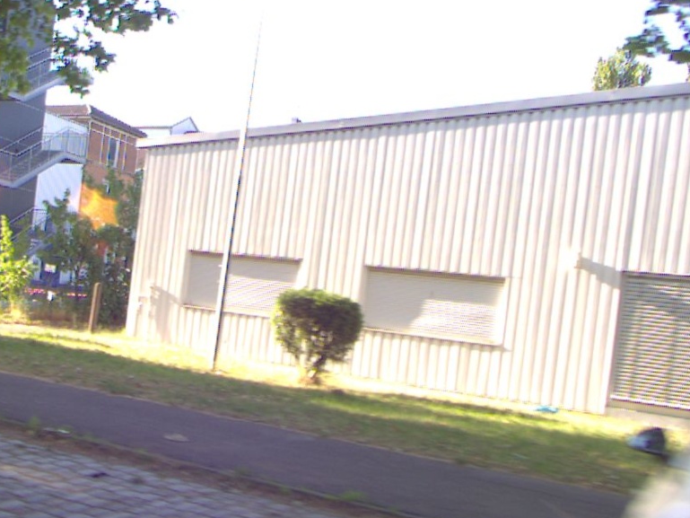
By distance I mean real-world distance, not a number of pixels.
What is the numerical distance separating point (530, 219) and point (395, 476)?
10.8m

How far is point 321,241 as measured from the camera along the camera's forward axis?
64.0 feet

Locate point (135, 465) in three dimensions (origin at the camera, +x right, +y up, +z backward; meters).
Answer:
(-1.75, -1.66, -7.17)

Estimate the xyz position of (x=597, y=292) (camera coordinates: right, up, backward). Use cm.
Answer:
(459, -62, -1720)

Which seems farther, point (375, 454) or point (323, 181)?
point (323, 181)

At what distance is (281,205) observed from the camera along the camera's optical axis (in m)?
20.0

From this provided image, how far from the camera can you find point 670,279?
1675 cm

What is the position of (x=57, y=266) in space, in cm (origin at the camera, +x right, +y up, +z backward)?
(-856, -17, -2560)

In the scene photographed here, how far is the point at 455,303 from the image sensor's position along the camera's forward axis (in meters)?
18.3

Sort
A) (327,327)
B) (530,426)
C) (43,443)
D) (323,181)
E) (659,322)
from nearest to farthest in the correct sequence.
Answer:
(43,443) → (530,426) → (327,327) → (659,322) → (323,181)

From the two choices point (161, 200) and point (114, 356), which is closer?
point (114, 356)

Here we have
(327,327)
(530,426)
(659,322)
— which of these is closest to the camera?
(530,426)

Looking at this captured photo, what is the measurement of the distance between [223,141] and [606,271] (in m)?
8.92

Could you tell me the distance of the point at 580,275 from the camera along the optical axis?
17.4 meters

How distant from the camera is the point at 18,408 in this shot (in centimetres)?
879

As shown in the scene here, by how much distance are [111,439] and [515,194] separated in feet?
38.9

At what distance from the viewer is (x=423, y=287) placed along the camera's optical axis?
60.9 feet

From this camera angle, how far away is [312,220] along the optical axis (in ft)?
64.4

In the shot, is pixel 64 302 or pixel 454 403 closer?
pixel 454 403

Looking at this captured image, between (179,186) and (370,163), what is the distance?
4.87 metres

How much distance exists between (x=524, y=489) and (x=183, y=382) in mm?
5913

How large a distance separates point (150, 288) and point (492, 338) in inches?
325

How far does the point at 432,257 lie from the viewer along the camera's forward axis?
18.5 metres
